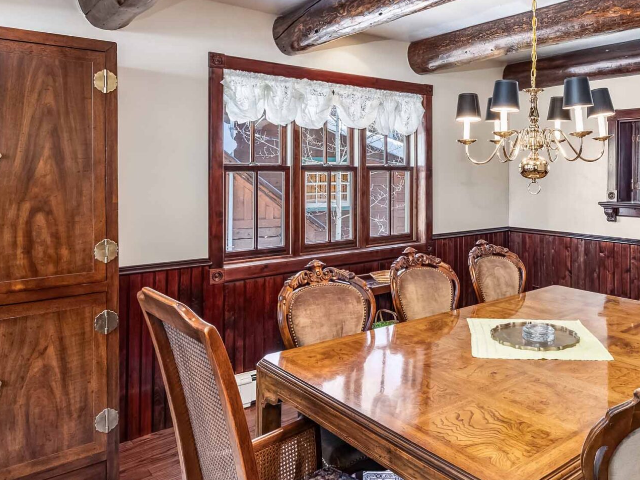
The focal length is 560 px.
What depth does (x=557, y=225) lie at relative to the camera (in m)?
4.77

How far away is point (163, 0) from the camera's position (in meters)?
3.35

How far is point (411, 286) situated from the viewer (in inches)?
121

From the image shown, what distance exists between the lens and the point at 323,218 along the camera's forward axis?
13.9ft

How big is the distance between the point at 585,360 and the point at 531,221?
10.3ft

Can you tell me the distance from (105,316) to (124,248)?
670mm

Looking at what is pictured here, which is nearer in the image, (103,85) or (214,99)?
(103,85)

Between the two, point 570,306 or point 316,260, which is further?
point 316,260

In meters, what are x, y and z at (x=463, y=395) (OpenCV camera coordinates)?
(0.48, 0.50, 1.86)

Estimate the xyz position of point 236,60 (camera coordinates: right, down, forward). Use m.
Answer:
(-0.52, -1.17, 3.61)

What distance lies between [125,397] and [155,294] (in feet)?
7.11

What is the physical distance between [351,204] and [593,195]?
2079mm

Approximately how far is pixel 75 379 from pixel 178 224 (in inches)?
42.2

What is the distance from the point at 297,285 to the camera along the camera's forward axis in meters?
2.69

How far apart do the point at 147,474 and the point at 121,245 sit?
3.95 ft

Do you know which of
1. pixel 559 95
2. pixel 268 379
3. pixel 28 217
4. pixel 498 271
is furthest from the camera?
pixel 559 95

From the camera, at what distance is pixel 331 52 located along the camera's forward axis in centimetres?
401

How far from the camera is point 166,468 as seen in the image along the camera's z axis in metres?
3.24

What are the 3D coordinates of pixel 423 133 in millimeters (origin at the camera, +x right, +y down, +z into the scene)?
(890, -910, 4577)

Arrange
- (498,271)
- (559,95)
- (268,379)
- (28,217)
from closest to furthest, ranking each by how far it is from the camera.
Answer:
(268,379), (28,217), (498,271), (559,95)

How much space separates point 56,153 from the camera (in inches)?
106

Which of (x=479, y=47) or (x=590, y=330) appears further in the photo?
(x=479, y=47)

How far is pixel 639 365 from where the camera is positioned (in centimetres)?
200
